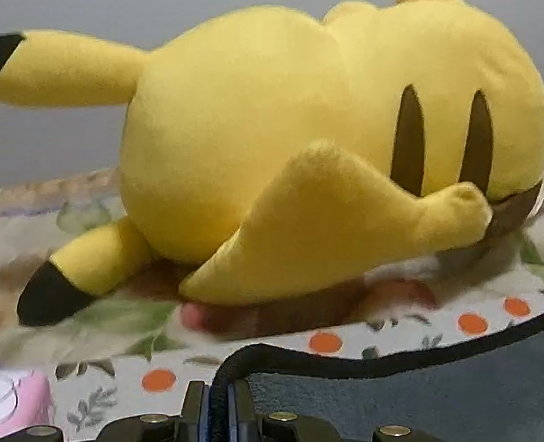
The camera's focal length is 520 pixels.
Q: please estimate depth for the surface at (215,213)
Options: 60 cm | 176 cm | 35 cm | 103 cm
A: 35 cm
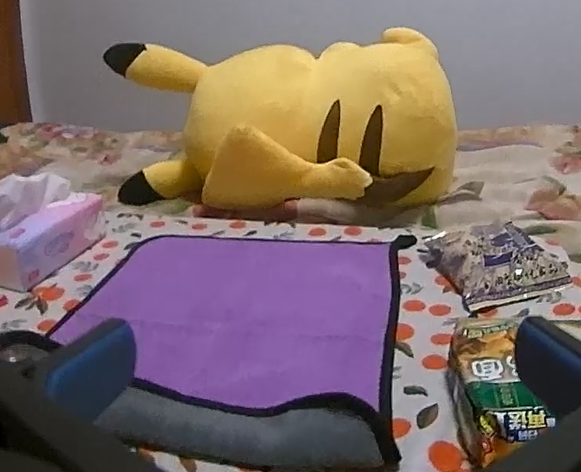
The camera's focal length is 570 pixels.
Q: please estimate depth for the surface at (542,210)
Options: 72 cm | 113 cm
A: 72 cm
